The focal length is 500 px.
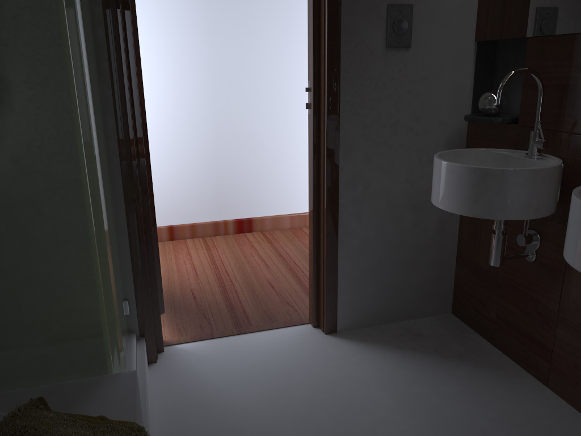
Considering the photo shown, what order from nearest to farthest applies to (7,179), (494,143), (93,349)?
(7,179)
(93,349)
(494,143)

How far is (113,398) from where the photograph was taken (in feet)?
3.83

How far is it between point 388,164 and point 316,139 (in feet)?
1.09

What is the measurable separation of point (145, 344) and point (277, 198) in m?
1.89

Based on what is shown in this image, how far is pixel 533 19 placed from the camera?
1.80 metres

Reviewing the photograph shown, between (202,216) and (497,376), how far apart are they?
7.50ft

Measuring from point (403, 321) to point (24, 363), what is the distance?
1.70m

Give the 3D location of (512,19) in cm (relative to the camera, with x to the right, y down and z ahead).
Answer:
(84, -75, 190)

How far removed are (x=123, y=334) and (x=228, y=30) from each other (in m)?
2.30

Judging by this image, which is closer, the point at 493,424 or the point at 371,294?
the point at 493,424

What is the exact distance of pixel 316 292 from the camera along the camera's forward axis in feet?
7.63

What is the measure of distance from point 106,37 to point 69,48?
75 cm

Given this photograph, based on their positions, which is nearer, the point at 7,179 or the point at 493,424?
the point at 7,179

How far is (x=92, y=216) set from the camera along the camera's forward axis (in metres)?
1.16

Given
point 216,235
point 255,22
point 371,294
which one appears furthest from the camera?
point 216,235

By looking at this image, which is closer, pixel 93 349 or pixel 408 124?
pixel 93 349

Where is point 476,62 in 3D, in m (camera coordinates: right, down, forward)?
(0.79, -0.67, 2.15)

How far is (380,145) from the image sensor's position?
7.00 ft

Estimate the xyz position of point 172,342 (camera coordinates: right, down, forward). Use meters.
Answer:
(-0.53, 0.56, 2.26)

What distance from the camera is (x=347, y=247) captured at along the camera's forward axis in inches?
87.6

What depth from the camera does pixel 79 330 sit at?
122cm

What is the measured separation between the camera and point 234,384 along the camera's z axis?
1.96 m

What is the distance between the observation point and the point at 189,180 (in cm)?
353
